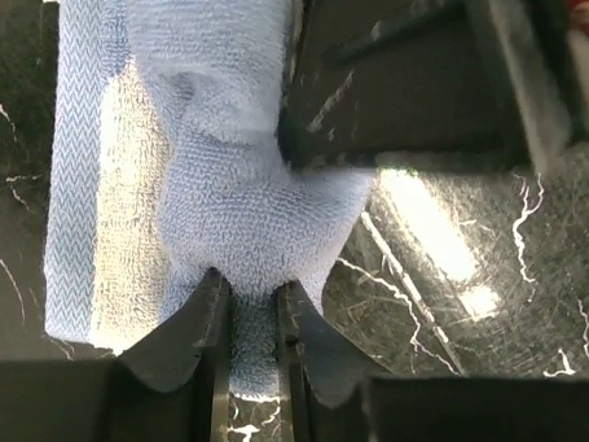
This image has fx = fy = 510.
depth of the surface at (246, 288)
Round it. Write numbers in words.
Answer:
thirteen centimetres
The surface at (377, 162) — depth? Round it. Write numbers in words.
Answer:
ten centimetres
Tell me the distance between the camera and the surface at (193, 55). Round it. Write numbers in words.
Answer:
twelve centimetres
